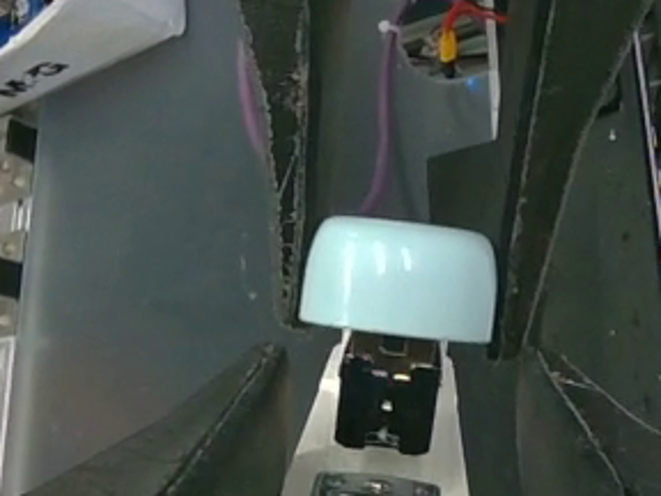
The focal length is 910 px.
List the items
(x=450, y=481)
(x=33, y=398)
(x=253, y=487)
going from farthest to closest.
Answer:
(x=33, y=398), (x=450, y=481), (x=253, y=487)

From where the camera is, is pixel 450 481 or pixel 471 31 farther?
pixel 471 31

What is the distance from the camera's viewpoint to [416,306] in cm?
12.5

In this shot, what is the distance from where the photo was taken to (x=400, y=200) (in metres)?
0.562

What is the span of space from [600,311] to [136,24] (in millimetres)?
416

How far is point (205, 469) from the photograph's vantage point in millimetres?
93

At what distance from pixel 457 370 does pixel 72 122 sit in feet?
1.393

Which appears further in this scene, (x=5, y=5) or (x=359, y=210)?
(x=5, y=5)

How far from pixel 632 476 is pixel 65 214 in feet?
2.297

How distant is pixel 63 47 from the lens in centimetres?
69.6

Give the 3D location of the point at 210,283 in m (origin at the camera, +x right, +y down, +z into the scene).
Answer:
(-0.081, 0.025, 0.634)

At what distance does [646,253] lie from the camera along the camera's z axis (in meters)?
0.465

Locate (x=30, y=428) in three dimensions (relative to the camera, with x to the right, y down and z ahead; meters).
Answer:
(-0.222, 0.135, 0.699)

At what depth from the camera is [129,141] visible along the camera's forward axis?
28.44 inches

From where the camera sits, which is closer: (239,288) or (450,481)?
(450,481)

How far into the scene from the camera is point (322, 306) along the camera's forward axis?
0.130 m

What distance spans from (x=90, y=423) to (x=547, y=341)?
0.348 meters

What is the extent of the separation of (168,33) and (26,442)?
0.329 metres

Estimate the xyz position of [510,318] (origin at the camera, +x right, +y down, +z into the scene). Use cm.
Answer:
(2.8, 1.1, 13.9)

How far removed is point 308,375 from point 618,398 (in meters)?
0.196

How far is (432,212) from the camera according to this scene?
1.786 feet

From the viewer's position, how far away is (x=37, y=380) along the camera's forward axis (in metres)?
0.708

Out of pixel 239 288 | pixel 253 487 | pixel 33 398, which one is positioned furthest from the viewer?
pixel 33 398
